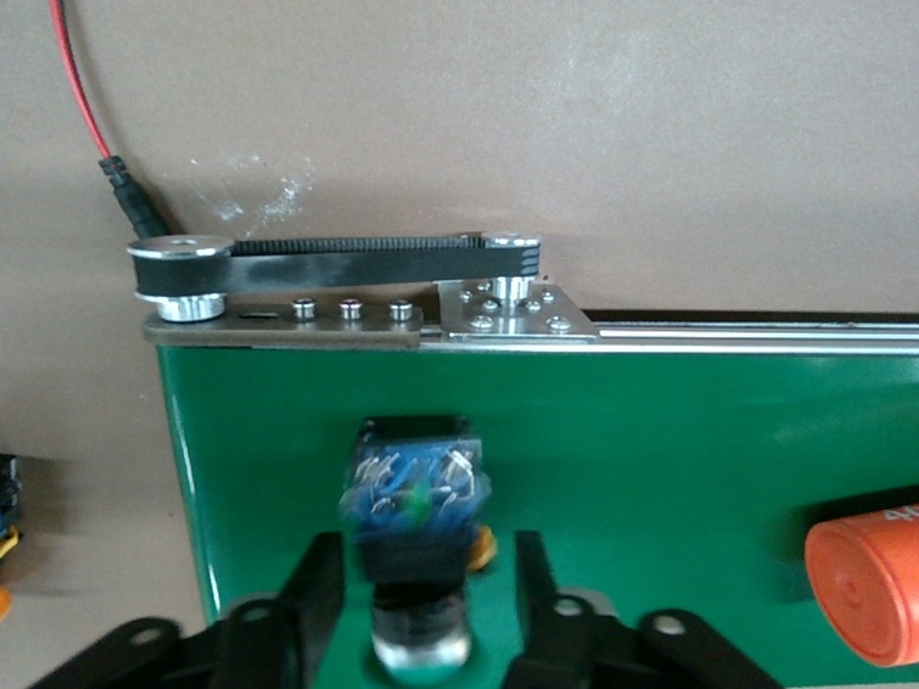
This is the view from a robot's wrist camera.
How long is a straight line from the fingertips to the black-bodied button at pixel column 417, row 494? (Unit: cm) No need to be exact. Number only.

2

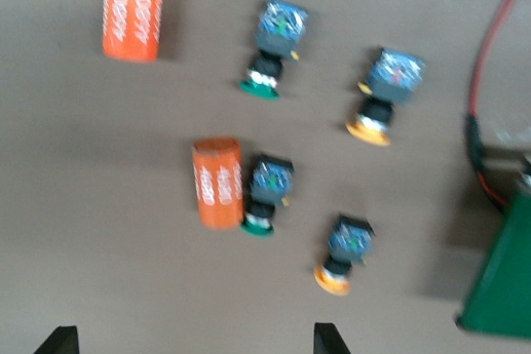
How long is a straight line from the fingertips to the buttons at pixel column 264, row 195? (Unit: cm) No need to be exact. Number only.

24

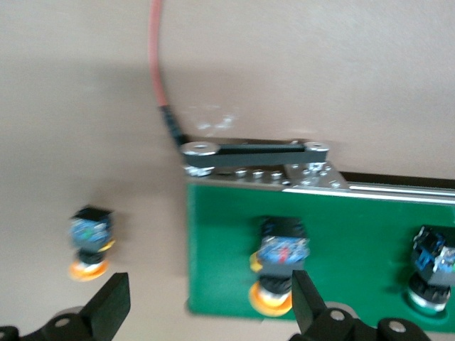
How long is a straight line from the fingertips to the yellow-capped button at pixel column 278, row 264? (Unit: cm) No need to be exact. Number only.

8

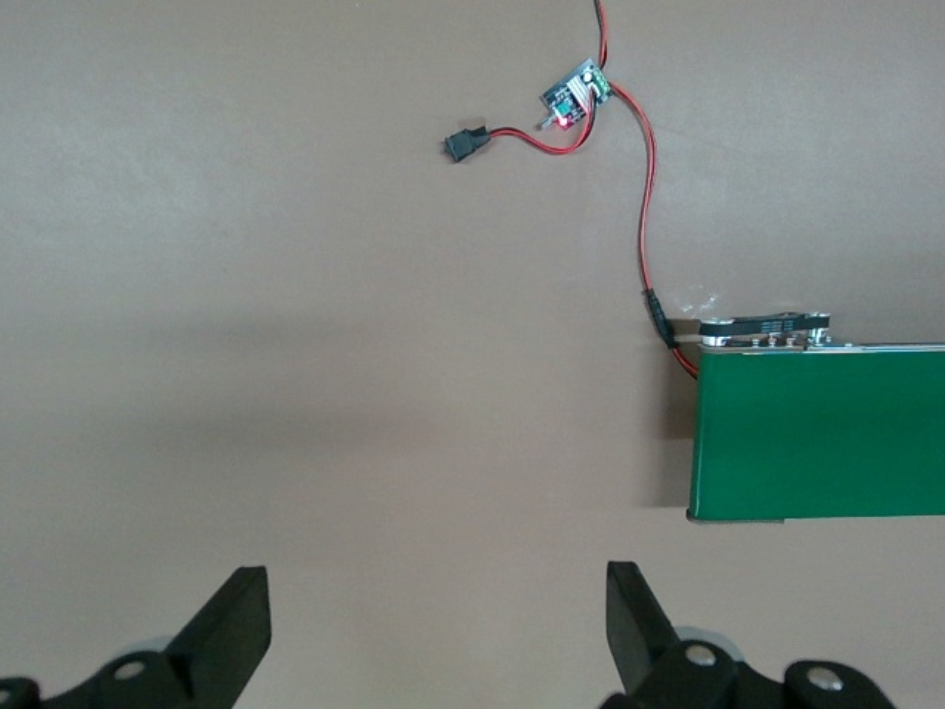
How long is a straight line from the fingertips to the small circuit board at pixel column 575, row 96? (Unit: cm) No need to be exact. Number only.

43

